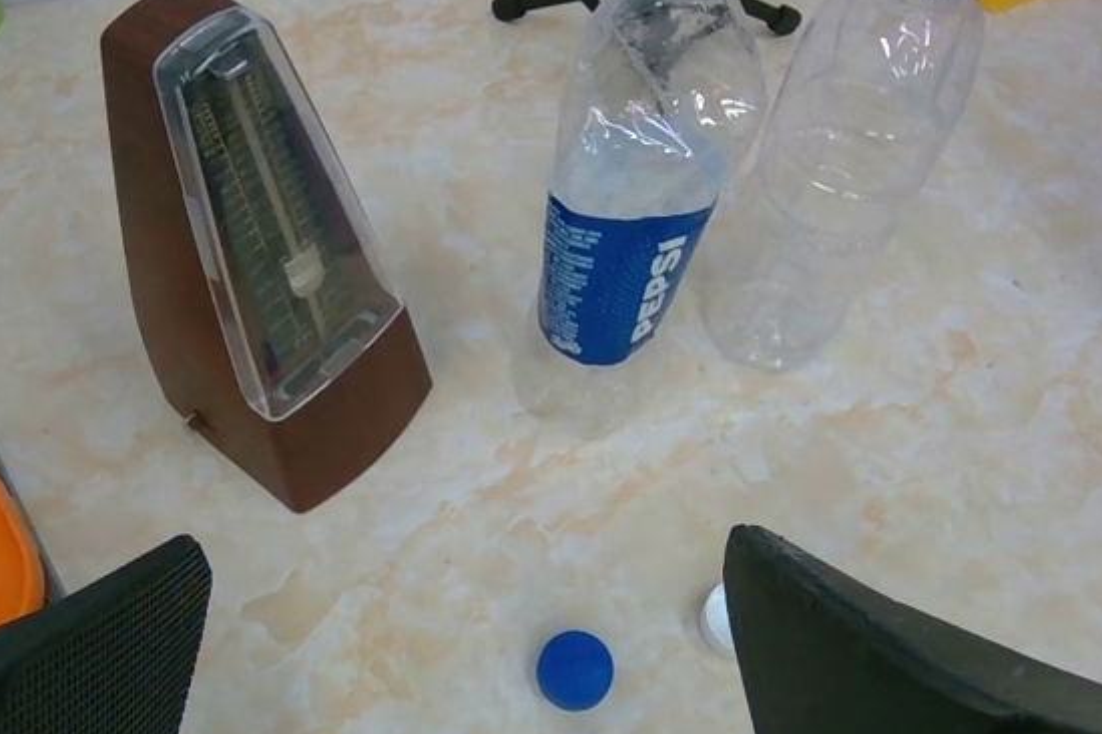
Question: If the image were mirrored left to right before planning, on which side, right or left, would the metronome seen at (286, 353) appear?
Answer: right

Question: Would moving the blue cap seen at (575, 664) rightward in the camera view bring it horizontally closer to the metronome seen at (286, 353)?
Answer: no

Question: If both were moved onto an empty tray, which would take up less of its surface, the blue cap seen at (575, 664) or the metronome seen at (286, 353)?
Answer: the blue cap

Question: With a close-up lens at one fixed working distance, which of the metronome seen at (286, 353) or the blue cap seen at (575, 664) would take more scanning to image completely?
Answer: the metronome

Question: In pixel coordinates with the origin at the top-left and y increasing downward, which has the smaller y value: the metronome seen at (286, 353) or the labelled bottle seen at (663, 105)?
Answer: the labelled bottle

